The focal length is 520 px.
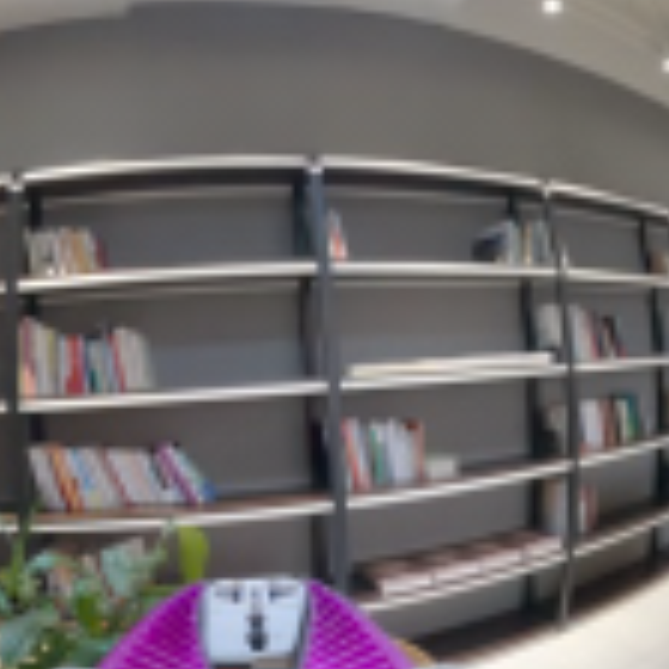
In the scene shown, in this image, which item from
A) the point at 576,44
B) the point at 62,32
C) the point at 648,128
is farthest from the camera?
the point at 648,128

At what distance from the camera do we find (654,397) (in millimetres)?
2670

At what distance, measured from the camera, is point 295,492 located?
1.874m

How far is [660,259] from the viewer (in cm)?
262.4

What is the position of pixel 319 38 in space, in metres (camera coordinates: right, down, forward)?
(-0.015, -1.512, 2.364)

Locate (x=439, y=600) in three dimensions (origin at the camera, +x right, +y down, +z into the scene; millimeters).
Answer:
(517, 1179, 2126)

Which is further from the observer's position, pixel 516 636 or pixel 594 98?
pixel 594 98

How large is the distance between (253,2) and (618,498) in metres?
3.274

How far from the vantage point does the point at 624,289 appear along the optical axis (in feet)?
8.670

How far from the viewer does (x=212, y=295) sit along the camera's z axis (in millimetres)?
2017

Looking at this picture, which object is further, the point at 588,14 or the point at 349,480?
the point at 588,14

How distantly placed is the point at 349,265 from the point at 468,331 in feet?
2.443

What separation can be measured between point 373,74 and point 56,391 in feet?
6.790

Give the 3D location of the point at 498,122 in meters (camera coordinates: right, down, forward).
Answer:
(0.926, -1.152, 2.582)

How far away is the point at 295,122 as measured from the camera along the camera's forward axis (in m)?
2.250

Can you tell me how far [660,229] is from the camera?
2.777 meters

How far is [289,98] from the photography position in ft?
7.419

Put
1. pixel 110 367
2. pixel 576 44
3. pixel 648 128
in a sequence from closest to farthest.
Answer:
pixel 110 367, pixel 576 44, pixel 648 128

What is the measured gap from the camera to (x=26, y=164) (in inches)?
74.75

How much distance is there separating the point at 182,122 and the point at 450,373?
5.059 ft

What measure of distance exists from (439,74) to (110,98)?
5.468ft

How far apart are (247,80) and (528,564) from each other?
2459mm

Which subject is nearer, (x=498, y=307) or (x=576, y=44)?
(x=498, y=307)
